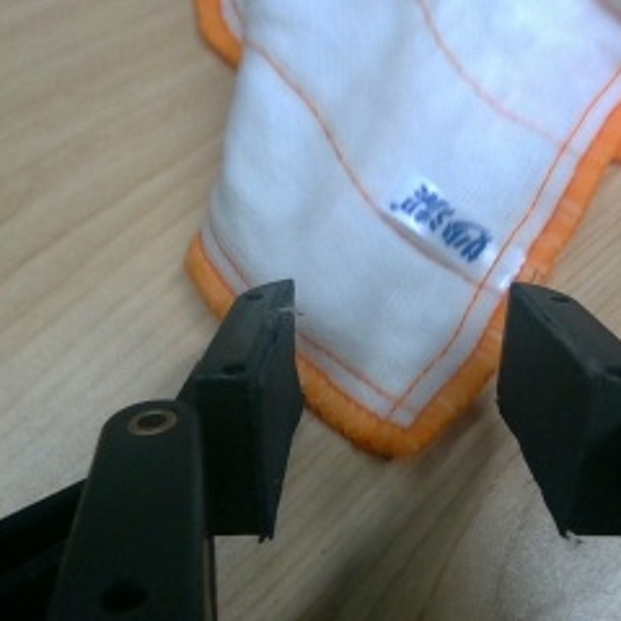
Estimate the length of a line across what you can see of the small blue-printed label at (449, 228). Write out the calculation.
Actual size ≈ 2.1 cm
Opposite edges: (409, 197), (482, 255)
Size in the image = √((482 − 409)² + (255 − 197)²) = 93 px
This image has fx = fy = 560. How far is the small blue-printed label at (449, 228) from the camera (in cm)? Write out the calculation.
Distance from the camera = focal length × actual size / size in the image = 560 × 2.1 / 93 = 12.6 cm
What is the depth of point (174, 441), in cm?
6.5
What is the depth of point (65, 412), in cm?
11.0
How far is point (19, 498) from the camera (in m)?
0.10
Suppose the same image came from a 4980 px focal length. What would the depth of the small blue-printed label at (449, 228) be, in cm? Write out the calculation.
Distance from the camera = focal length × actual size / size in the image = 4980 × 2.1 / 93 = 112.5 cm
